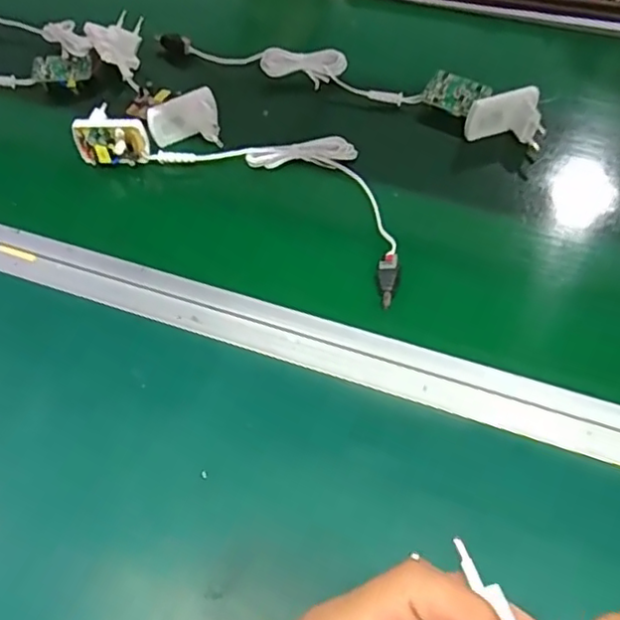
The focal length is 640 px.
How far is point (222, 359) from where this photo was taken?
0.421 metres

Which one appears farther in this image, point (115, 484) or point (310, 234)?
point (310, 234)

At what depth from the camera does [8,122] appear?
636 millimetres

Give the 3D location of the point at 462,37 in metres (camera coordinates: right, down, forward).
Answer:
(0.169, -0.302, 0.705)

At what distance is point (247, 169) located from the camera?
1.784 ft

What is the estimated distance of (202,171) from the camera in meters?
0.552

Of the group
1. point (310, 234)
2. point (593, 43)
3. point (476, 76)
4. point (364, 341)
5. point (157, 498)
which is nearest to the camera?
point (157, 498)

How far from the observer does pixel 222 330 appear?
439 mm

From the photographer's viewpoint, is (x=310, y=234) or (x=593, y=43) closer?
(x=310, y=234)

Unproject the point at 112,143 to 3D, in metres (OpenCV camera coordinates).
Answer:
(-0.167, -0.141, 0.538)

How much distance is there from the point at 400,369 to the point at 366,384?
0.098ft

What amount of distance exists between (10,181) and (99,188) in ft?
0.498

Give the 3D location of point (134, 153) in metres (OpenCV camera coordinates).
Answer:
(-0.150, -0.134, 0.545)

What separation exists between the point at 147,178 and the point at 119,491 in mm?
286

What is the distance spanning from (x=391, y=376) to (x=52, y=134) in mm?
448

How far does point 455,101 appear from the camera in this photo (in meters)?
0.559

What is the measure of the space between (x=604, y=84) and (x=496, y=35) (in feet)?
0.418

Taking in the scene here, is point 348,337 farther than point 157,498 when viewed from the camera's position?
Yes

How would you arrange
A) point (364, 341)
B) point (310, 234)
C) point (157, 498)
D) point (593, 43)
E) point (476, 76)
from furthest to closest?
point (476, 76)
point (593, 43)
point (310, 234)
point (364, 341)
point (157, 498)

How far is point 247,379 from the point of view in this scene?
0.417m

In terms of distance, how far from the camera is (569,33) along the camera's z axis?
2.123ft

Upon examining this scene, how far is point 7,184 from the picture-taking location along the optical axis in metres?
0.663

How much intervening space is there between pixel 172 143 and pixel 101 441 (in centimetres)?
28.3
